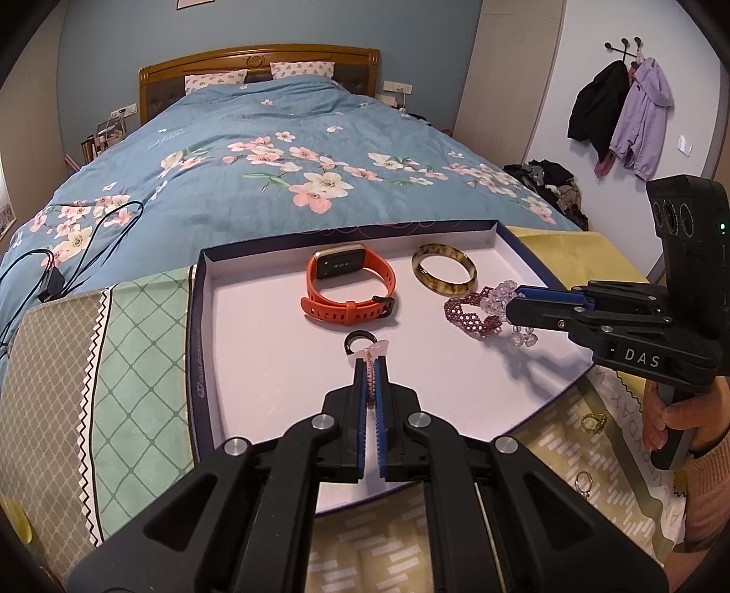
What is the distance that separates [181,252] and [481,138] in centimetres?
242.5

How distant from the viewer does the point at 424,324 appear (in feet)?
0.68

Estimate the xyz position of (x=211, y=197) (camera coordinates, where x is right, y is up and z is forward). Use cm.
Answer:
(-25.0, 15.4, 38.1)

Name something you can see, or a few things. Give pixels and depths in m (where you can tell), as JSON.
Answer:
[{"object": "purple bead bracelet", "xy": [470, 315]}, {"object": "clear bead bracelet", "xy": [500, 297]}, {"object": "tortoiseshell bangle", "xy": [444, 275]}, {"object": "black ring", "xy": [361, 342]}, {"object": "blue floral quilt", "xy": [274, 174], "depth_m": 0.457}, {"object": "orange watch", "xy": [349, 292], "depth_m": 0.217}]

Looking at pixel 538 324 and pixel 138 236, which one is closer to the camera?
pixel 538 324

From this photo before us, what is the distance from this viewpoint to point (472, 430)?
151 mm

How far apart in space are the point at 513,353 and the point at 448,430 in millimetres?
153

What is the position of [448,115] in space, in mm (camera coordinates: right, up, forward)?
(751, 1666, 2166)

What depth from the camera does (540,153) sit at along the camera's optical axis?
149.8cm

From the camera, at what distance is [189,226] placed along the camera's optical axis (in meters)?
0.34

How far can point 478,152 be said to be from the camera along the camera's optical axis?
2.06 m

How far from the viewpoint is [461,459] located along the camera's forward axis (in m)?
0.06

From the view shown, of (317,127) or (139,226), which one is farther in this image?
(317,127)

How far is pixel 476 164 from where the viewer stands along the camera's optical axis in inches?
33.68

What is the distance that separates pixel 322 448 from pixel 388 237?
20.2cm

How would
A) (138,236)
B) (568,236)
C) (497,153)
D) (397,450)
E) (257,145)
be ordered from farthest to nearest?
(497,153)
(257,145)
(568,236)
(138,236)
(397,450)

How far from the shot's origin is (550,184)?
131.0 centimetres

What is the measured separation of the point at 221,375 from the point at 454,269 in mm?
215
